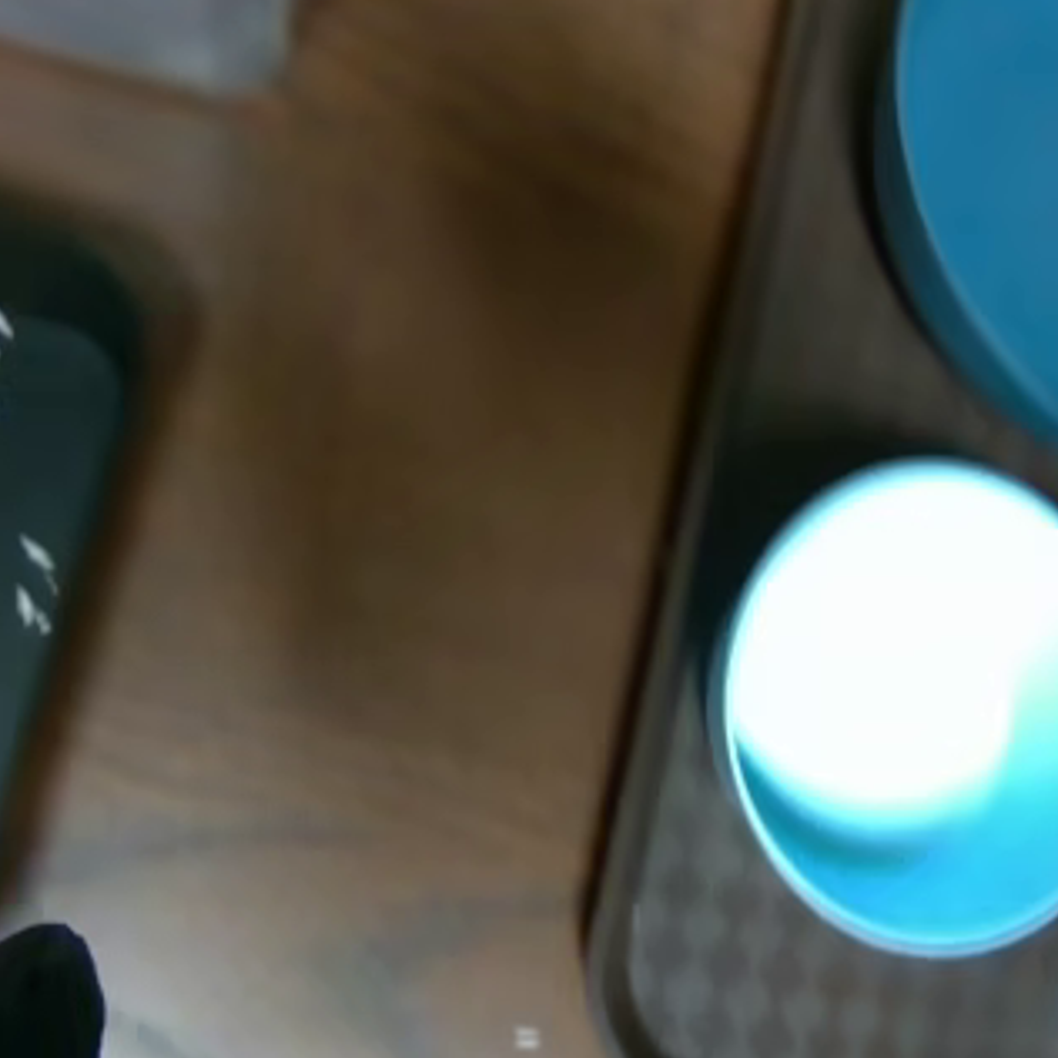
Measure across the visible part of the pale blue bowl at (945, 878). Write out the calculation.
Real size ≈ 12.2 cm
Edges: (925, 463), (925, 955)
Size in pixels = 955 - 463 = 492 px
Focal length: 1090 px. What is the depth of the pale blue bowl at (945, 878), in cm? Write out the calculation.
Depth = focal length · real size / size in pixels = 1090 · 12.2 / 492 = 27.0 cm
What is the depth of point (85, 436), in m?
0.266
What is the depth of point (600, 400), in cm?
30.7
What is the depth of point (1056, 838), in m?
0.288
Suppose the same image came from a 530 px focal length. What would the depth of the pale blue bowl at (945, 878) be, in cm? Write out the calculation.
Depth = focal length · real size / size in pixels = 530 · 12.2 / 492 = 13.1 cm
